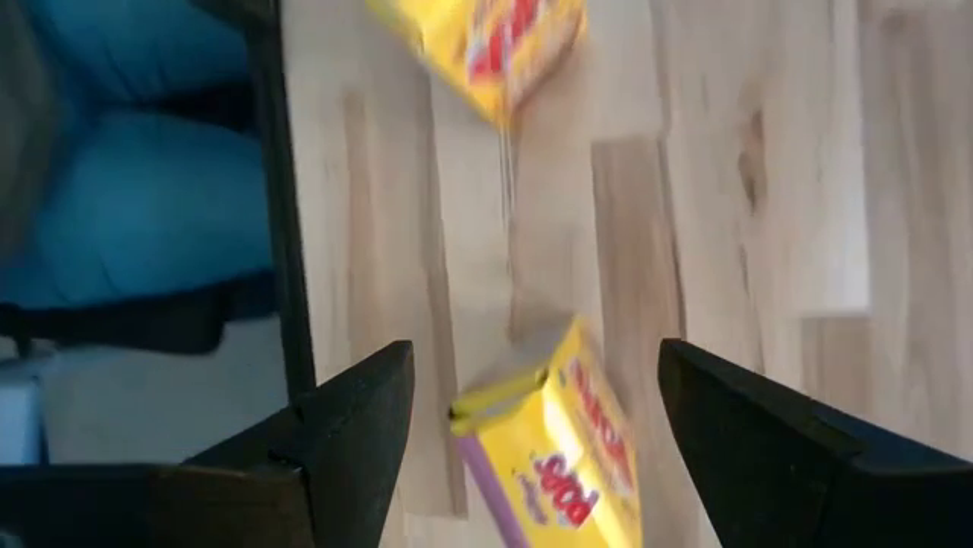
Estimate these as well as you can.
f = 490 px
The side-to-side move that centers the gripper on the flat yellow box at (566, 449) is 12mm to the right.
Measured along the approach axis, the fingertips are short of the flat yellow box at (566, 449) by 34mm.
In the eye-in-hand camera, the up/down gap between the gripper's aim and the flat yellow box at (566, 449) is 54mm down.
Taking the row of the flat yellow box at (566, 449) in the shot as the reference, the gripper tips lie above it.
